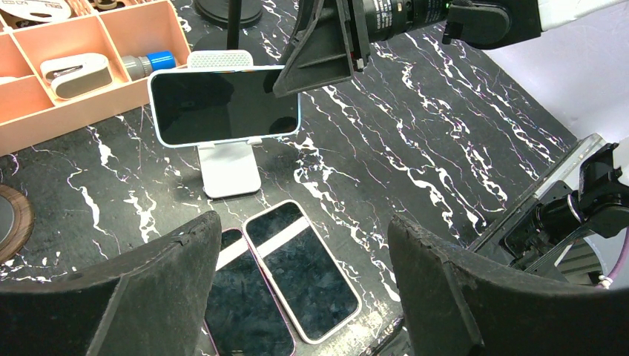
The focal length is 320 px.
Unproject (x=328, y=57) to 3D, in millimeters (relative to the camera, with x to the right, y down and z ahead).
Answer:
(19, -119, 307)

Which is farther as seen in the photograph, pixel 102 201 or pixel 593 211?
pixel 593 211

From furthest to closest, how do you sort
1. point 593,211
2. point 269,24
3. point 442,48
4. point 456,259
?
point 442,48
point 269,24
point 593,211
point 456,259

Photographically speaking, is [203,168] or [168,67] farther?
[168,67]

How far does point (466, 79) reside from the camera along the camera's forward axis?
613 millimetres

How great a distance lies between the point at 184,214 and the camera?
35.9cm

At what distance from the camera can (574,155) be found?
581 mm

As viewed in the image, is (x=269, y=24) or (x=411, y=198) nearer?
(x=411, y=198)

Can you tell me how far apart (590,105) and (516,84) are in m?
0.132

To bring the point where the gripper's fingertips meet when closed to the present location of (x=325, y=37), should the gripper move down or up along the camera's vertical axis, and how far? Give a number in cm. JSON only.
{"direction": "up", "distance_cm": 15.2}

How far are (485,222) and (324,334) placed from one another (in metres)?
0.291

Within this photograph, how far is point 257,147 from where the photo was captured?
42.3cm

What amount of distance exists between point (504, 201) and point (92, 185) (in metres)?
0.558

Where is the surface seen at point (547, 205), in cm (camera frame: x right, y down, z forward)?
(34.6, 3.6, 45.9)

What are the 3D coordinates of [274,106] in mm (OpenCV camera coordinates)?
(-38, -81, 348)

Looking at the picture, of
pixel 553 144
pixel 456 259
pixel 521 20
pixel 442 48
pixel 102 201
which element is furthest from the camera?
pixel 442 48

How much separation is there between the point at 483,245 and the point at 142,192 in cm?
44.0

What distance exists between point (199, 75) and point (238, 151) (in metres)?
0.118

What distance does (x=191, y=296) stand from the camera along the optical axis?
111 millimetres

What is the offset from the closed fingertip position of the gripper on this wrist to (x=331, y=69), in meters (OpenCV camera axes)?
(0.025, -0.128, 0.167)

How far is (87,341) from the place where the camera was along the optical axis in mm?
60

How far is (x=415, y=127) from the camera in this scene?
20.31 inches

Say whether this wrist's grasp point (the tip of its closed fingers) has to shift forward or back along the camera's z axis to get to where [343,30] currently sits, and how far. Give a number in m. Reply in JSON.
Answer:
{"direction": "forward", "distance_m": 0.141}

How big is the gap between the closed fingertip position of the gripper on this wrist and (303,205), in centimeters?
25.2

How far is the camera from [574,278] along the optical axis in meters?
0.453

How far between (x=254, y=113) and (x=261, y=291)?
188 millimetres

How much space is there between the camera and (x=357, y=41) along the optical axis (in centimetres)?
30.2
